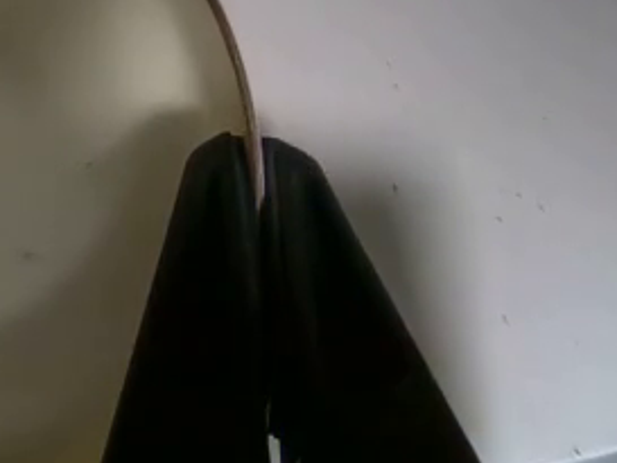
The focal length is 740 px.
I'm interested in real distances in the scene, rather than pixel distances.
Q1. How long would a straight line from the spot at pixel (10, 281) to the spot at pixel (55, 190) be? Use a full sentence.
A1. The spot at pixel (10, 281) and the spot at pixel (55, 190) sit about 22 mm from each other.

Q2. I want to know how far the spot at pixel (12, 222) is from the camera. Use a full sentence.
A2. The spot at pixel (12, 222) is at a depth of 154 mm.

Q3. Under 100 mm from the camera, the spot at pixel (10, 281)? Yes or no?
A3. No

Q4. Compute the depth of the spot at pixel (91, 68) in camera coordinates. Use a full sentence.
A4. In camera coordinates, the spot at pixel (91, 68) has a depth of 149 mm.

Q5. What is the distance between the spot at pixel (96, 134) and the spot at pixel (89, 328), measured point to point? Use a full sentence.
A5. The direct distance between the spot at pixel (96, 134) and the spot at pixel (89, 328) works out to 41 mm.

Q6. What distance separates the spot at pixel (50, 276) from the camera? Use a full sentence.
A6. Seen from the camera, the spot at pixel (50, 276) lies at a depth of 154 mm.

